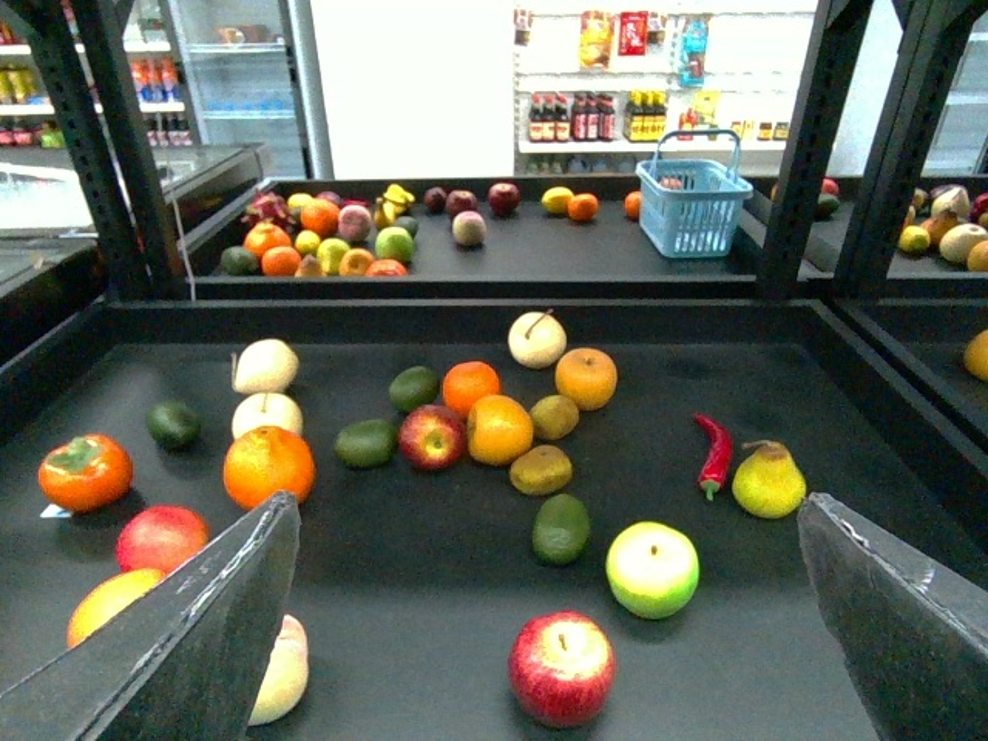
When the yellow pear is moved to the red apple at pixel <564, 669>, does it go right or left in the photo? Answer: Left
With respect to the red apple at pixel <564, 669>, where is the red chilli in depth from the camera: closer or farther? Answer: Farther
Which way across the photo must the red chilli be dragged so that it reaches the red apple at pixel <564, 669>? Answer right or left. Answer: Left
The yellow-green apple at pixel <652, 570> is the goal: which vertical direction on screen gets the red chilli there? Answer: Down
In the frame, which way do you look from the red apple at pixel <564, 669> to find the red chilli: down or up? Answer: Up
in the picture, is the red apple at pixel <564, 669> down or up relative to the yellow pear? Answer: Down
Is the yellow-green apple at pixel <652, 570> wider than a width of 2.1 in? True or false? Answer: True
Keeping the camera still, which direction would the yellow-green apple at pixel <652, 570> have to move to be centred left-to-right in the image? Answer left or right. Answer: Left
